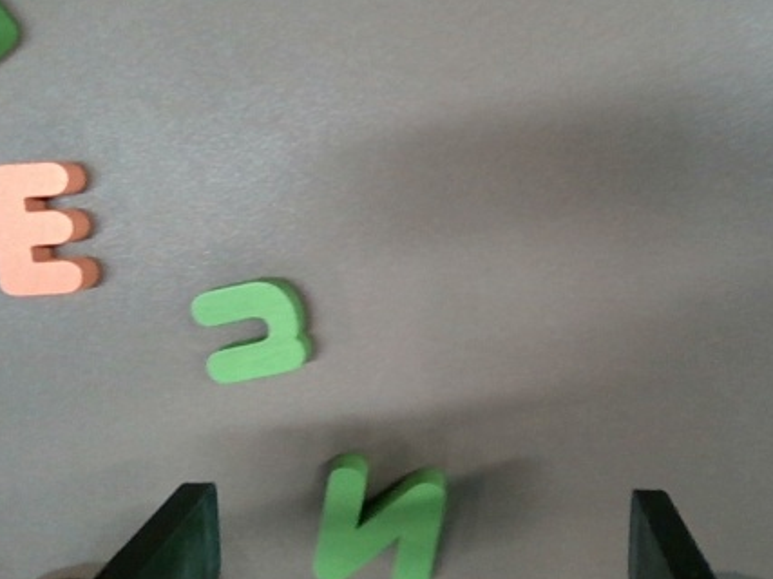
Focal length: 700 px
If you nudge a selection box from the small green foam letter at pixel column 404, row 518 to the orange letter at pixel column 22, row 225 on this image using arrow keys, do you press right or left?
left
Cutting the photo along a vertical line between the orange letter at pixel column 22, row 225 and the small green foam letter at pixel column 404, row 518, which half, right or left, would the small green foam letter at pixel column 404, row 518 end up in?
right
